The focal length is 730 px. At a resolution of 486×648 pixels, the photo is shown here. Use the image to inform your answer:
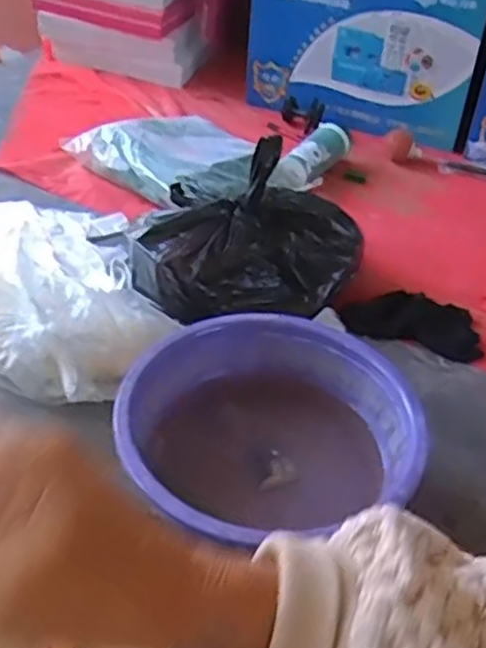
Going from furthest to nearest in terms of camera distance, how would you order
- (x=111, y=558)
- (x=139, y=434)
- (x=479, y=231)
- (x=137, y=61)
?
1. (x=137, y=61)
2. (x=479, y=231)
3. (x=139, y=434)
4. (x=111, y=558)

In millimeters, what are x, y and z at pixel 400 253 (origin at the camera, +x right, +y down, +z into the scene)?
(244, -110, 1115)

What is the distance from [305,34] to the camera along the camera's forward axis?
138.1 centimetres

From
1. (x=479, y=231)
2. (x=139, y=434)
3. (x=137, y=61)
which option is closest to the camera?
(x=139, y=434)

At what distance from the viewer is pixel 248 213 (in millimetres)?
917

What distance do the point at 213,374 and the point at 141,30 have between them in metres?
0.948

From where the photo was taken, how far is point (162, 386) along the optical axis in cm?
76.4

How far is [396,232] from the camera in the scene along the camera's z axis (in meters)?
1.153

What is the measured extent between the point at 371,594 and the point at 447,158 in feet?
3.979

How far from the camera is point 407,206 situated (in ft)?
4.054

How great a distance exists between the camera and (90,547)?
0.251m

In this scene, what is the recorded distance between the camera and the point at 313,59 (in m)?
1.396

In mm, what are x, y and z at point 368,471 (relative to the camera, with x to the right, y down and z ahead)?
(142, 165, 832)

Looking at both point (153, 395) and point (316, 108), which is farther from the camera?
point (316, 108)

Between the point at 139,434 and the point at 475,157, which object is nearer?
the point at 139,434

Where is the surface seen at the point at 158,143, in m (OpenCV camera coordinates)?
(-0.140, -0.301, 1.207)

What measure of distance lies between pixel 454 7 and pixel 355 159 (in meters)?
0.320

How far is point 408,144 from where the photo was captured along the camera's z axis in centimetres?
135.7

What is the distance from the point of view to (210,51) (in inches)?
64.24

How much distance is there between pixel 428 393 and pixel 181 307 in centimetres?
32.1

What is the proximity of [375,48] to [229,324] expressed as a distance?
2.653 ft

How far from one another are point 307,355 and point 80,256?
389mm

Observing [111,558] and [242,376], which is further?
[242,376]
